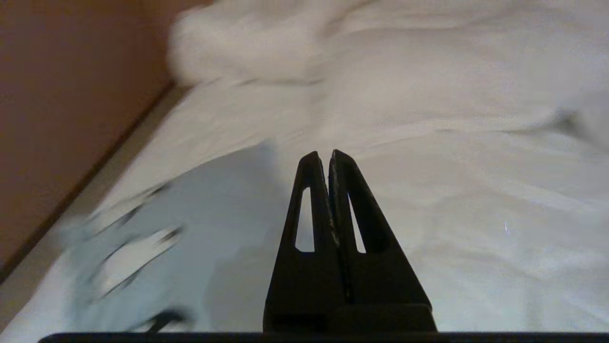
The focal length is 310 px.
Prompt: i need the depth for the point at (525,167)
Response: 25.6 in

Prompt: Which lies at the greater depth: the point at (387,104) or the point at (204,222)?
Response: the point at (387,104)

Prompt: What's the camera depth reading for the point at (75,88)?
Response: 54.3 in

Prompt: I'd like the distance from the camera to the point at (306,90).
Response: 36.0 in

